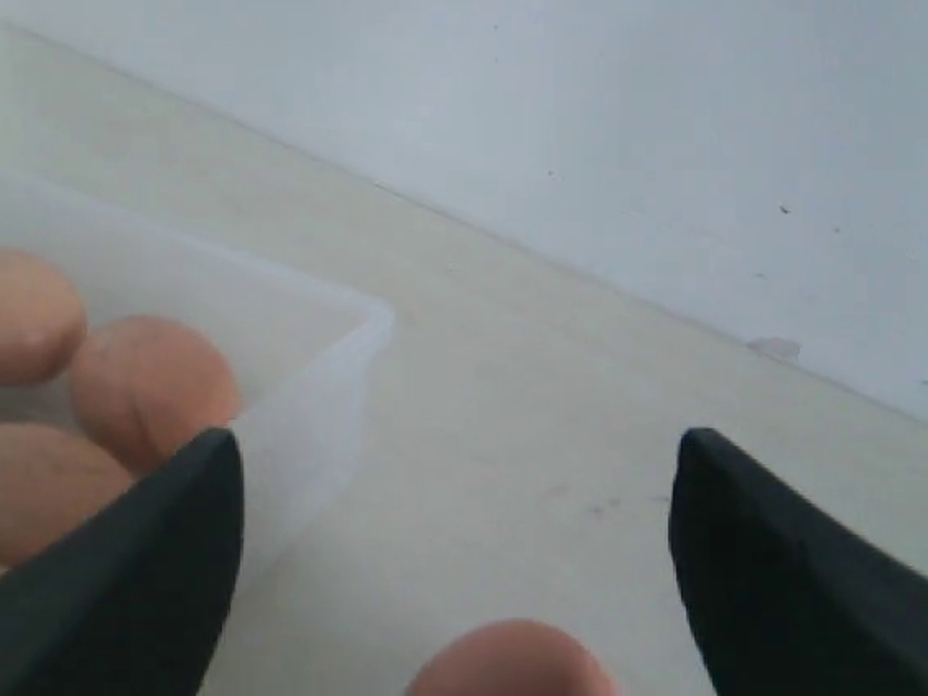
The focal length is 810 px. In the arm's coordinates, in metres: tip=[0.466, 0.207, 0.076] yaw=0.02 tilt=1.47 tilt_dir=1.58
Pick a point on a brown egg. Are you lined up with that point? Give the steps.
Brown egg: at (152, 382)
Going straight down, the gripper lands at: (442, 681)
Gap right in the image: about -0.082 m
Gap up in the image: about 0.098 m
Image right, in the arm's axes = (cos(yaw), sin(yaw)) = (cos(0.02), sin(0.02)) = (1.000, 0.020)
Image up, in the arm's axes = (-sin(yaw), cos(yaw)) = (-0.020, 1.000)
Move = gap right * image right + gap up * image up = -0.082 * (1.000, 0.020) + 0.098 * (-0.020, 1.000) = (-0.084, 0.096) m
Target = tip + move = (0.466, 0.207) + (-0.084, 0.096) = (0.382, 0.303) m
Length of the move = sqrt((-0.084)^2 + 0.096^2) = 0.128 m
Lined up (within 0.02 m)? 0.128 >= 0.02, so no
